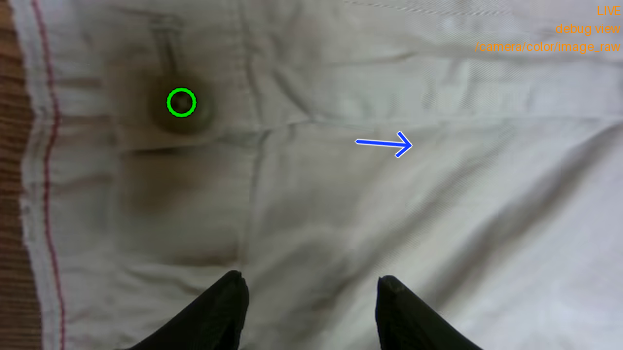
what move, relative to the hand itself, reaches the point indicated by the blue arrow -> 4.2cm right, then 2.4cm up, then 5.6cm forward
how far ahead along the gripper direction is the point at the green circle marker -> roughly 4.0cm
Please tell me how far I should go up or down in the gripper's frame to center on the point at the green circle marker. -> 4.7cm up
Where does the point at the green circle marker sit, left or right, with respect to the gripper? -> left
